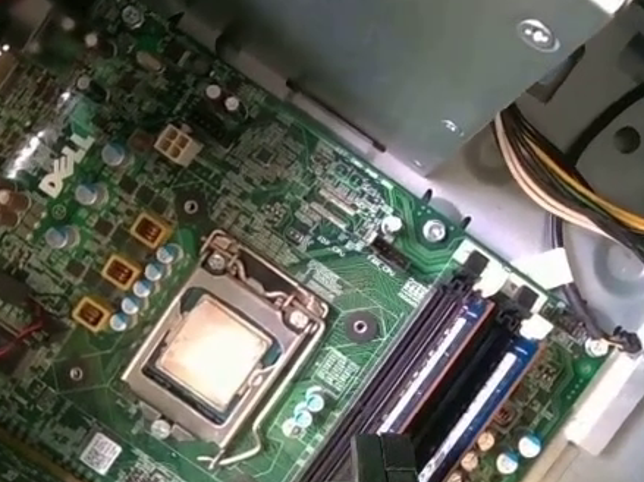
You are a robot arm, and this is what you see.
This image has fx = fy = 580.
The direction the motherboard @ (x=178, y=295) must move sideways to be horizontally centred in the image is right.
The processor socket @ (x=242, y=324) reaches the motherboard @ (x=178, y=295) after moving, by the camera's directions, 0.023 m left, 0.010 m up and 0.000 m back.
